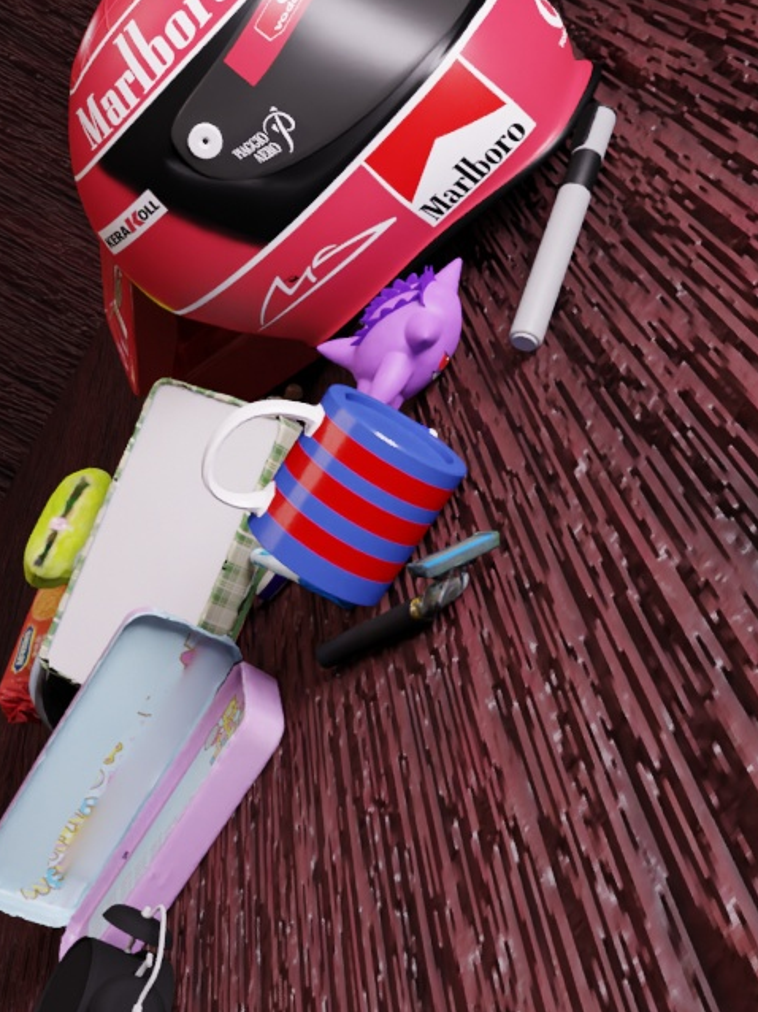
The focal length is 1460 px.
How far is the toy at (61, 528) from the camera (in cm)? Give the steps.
Edges: (91, 467), (35, 588)
True size parallel to the image plane ≈ 9.2 cm
Size in the image = √((91 − 35)² + (588 − 467)²) = 133 px
Distance from the camera = focal length × true size / size in the image = 1460 × 9.2 / 133 = 101.0 cm
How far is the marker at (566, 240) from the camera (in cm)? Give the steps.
Edges: (604, 105), (521, 351)
True size parallel to the image plane ≈ 12.3 cm
Size in the image = √((604 − 521)² + (351 − 105)²) = 260 px
Distance from the camera = focal length × true size / size in the image = 1460 × 12.3 / 260 = 69.1 cm
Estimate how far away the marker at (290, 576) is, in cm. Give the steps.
Edges: (252, 549), (347, 608)
True size parallel to the image plane ≈ 6.1 cm
Size in the image = √((347 − 252)² + (608 − 549)²) = 112 px
Distance from the camera = focal length × true size / size in the image = 1460 × 6.1 / 112 = 79.5 cm
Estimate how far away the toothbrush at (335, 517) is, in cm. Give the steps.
Edges: (271, 486), (396, 577)
True size parallel to the image plane ≈ 8.5 cm
Size in the image = √((396 − 271)² + (577 − 486)²) = 155 px
Distance from the camera = focal length × true size / size in the image = 1460 × 8.5 / 155 = 80.1 cm
